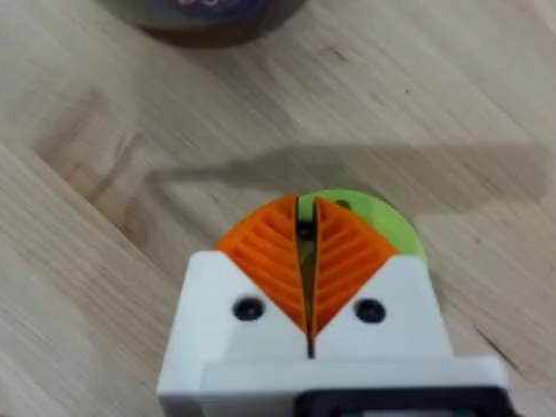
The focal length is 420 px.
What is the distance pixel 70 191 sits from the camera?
0.752 ft

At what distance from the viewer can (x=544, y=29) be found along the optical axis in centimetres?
20.7

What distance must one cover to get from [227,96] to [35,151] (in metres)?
0.11

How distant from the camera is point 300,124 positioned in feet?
0.72

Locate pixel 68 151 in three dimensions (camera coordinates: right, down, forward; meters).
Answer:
(-0.110, -0.030, 0.228)

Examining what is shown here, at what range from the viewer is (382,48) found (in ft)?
0.70

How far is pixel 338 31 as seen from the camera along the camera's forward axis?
21.5 centimetres

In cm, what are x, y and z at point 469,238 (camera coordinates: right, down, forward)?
(9.9, 1.5, 21.5)

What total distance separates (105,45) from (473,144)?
197 millimetres

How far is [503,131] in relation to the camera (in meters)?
0.21

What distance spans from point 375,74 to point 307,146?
51 millimetres

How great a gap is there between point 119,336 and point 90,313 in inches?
0.78

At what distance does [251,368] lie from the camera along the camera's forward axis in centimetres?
11.1

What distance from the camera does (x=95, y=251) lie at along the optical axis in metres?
0.23

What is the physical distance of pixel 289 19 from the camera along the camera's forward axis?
8.53 inches

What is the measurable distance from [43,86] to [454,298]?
242mm

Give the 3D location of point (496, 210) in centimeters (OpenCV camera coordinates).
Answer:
(11.2, 0.1, 21.3)

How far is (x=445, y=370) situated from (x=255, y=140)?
0.15 m
